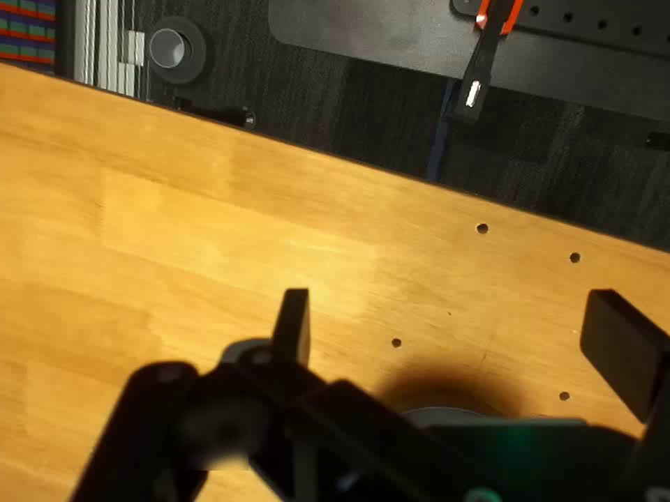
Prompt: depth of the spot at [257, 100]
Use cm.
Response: 136.1

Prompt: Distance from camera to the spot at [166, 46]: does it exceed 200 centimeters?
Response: No.

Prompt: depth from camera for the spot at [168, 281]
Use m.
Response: 0.517

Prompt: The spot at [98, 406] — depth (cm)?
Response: 57.6

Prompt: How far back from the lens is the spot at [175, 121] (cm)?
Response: 47.5

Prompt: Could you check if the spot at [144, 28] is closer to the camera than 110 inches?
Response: Yes.

